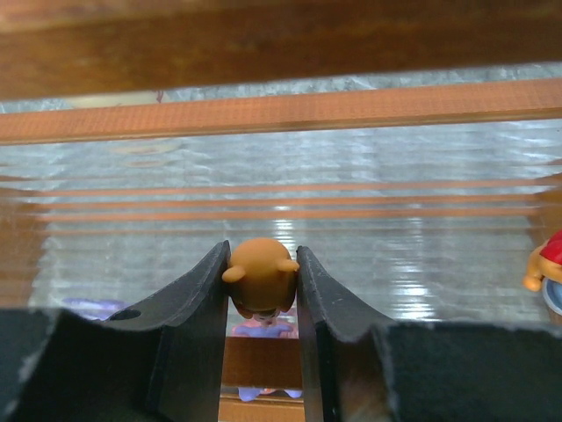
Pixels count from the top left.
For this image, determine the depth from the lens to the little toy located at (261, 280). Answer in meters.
0.119

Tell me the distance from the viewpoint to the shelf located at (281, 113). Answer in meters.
0.181

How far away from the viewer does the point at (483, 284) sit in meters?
0.284

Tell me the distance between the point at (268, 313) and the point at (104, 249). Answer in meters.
0.276

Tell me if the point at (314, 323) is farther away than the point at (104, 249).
no

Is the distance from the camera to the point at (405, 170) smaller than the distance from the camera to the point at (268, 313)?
no

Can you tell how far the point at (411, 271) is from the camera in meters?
0.296

